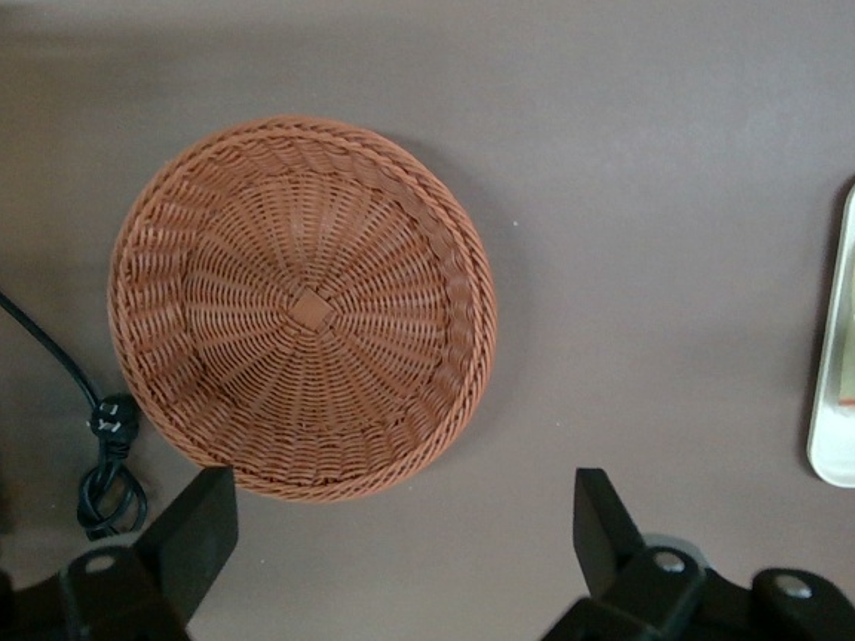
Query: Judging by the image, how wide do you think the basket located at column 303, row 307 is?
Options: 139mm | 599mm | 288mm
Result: 288mm
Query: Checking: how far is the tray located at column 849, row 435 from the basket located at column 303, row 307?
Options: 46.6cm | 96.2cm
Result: 46.6cm
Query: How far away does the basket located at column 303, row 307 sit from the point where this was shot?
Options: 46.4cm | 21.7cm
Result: 46.4cm
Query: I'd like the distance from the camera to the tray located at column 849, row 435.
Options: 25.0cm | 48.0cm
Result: 48.0cm
